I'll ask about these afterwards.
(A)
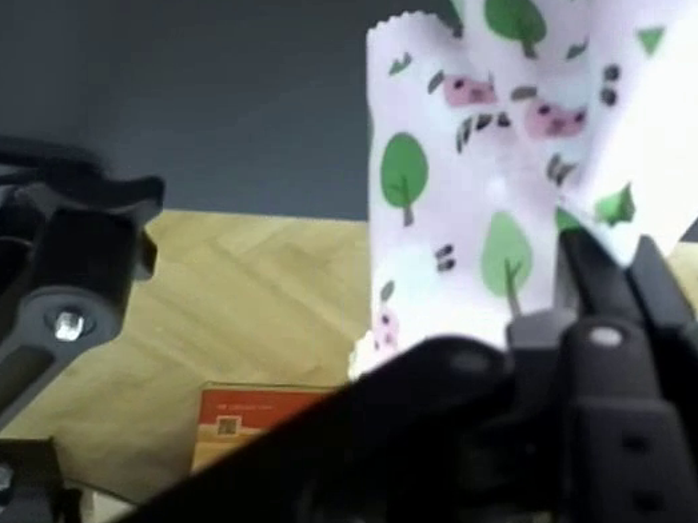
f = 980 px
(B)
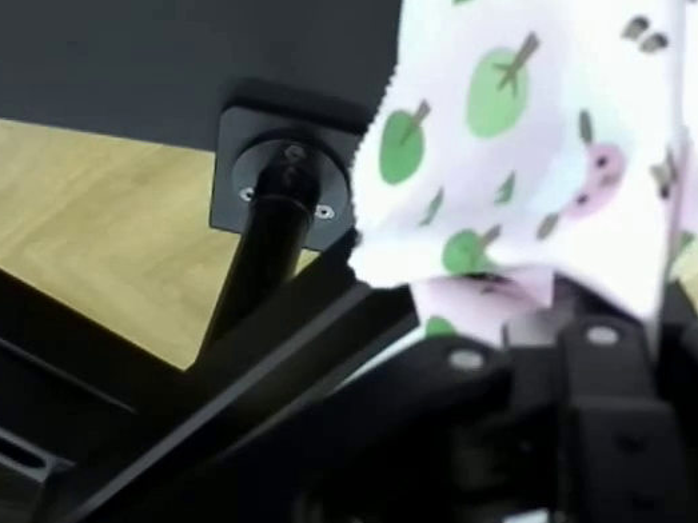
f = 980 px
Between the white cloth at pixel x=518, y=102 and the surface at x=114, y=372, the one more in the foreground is the white cloth at pixel x=518, y=102.
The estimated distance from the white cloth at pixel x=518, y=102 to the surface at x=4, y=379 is 9in.
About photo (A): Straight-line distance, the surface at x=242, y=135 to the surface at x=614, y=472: 17in.
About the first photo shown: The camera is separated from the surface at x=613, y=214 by 6in.
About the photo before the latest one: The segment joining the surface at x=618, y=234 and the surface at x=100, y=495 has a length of 72in.
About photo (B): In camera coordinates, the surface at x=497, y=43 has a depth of 6in.
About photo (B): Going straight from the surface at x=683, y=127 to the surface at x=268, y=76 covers 13in.
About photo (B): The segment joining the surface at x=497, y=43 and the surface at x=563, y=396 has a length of 3in.
